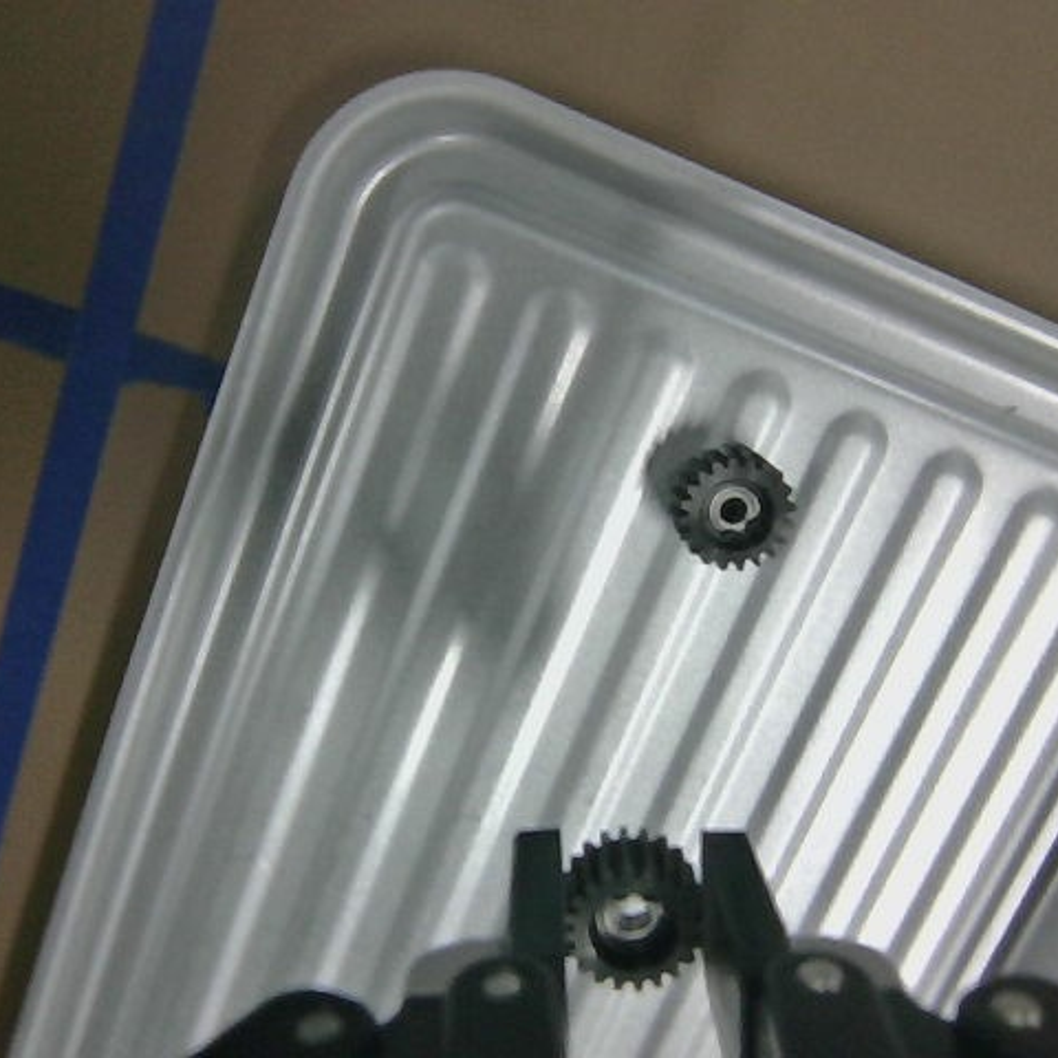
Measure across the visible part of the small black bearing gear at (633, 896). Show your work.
Real size ≈ 2.1 cm
Endpoints: (633, 838), (633, 984)
Size in the image = 984 - 838 = 146 px
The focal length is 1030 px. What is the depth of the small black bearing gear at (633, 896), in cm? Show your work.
Distance = focal length · real size / size in the image = 1030 · 2.1 / 146 = 14.8 cm
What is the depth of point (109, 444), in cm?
18.9
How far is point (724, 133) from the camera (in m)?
0.180
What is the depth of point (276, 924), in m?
0.211
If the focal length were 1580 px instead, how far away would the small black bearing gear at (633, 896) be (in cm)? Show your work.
Distance = focal length · real size / size in the image = 1580 · 2.1 / 146 = 22.7 cm
